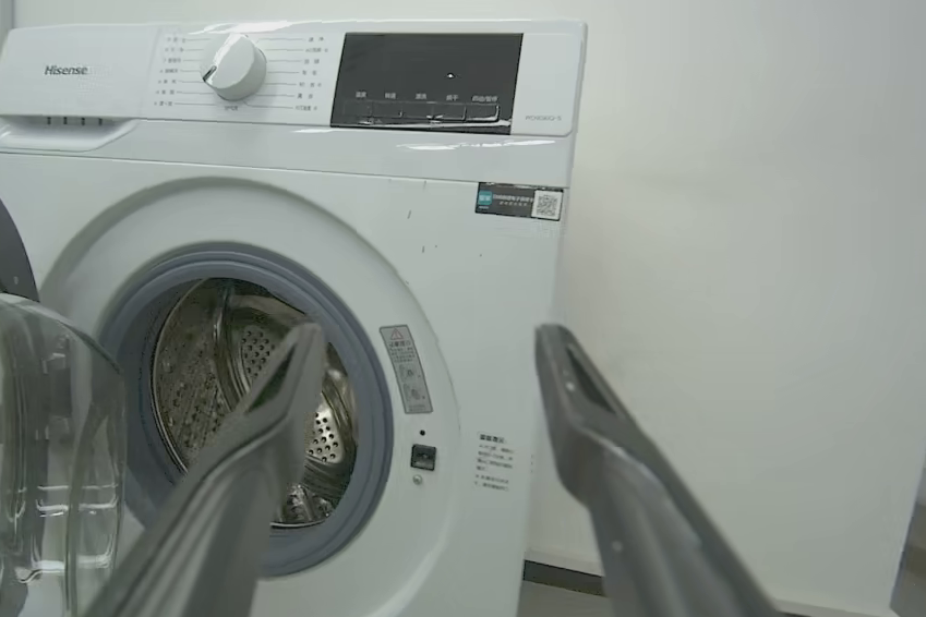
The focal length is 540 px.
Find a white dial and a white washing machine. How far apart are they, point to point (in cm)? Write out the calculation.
White dial: at (235, 67), depth ≈ 46.4 cm
White washing machine: at (264, 176), depth ≈ 47.8 cm
Difference in the image plane ≈ 9.4 cm
Depth difference = 47.8 - 46.4 = 1.4 cm
Straight-line distance = √(difference in the image plane² + depth difference²) = √(9.4² + 1.4²) = 9.5 cm
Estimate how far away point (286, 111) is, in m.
0.471
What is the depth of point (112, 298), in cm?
56.1
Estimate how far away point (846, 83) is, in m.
0.835
